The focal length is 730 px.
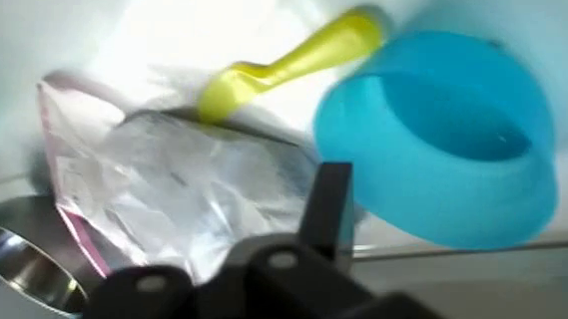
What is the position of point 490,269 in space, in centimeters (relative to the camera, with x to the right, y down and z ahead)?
(12.5, 6.7, 43.5)

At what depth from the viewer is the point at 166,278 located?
0.375ft

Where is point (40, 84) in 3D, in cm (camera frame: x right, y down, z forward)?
(-16.8, -5.4, 54.9)

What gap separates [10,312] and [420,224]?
0.749 meters

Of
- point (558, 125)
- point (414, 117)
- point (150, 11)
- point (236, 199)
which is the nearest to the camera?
point (558, 125)

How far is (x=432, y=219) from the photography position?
38.4cm

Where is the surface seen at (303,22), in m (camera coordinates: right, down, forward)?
(0.010, -0.070, 0.373)

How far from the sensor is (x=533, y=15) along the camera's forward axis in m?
0.301

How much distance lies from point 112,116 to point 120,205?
0.074m

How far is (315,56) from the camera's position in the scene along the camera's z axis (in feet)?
1.247

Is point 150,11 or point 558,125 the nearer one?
point 558,125

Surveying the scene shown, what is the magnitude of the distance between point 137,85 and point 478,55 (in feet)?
0.841

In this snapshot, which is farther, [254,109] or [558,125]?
[254,109]

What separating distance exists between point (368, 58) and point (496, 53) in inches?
2.61

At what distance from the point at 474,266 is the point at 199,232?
0.183 metres

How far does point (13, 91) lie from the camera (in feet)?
1.908

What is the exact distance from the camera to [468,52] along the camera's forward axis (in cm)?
31.3

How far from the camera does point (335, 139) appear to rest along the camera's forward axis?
37.4cm

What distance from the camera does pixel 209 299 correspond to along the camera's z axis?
0.385 feet

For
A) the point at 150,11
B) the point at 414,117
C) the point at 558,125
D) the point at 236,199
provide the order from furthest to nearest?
the point at 236,199 → the point at 150,11 → the point at 414,117 → the point at 558,125

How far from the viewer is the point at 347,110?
373 mm

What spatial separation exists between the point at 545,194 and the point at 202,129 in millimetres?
237
